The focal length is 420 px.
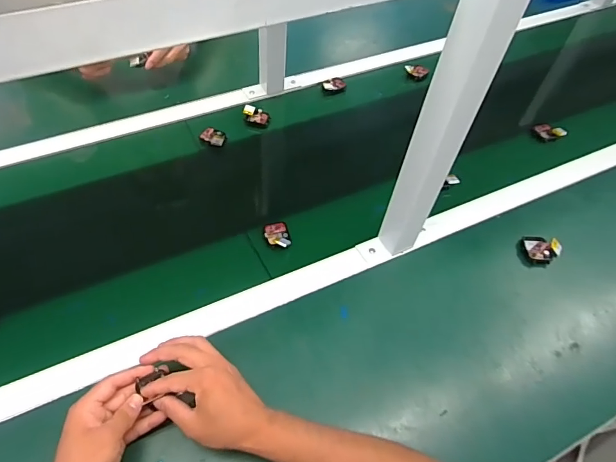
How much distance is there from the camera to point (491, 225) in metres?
0.675

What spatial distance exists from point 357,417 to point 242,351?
160 mm

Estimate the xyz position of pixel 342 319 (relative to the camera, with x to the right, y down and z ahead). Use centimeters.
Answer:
(4.4, 11.8, 56.7)

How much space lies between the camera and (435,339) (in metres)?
0.568

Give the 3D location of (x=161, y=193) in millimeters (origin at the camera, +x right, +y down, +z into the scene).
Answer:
(-435, -110, 1224)

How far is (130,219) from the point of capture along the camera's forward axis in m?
1.208

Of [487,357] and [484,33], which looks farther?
[487,357]

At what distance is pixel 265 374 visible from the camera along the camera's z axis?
526mm

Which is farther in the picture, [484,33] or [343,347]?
[343,347]

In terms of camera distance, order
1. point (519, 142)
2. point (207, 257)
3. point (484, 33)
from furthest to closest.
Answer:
point (519, 142)
point (207, 257)
point (484, 33)

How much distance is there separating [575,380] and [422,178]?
12.49 inches

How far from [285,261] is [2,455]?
416mm

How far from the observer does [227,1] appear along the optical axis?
0.927ft

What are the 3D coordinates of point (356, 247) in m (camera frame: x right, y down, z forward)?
(0.071, 0.024, 0.640)

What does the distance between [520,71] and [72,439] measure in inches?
55.43

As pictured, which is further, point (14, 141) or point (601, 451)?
point (601, 451)

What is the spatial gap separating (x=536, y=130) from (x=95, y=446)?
859 mm

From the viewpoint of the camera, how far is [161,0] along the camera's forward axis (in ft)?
0.883

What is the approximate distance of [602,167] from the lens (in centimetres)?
72.6

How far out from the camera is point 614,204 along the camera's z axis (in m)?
0.678

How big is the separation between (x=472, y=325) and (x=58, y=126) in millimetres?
867

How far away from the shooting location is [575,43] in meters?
1.180

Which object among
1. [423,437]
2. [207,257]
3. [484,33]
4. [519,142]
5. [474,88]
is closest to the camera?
[484,33]
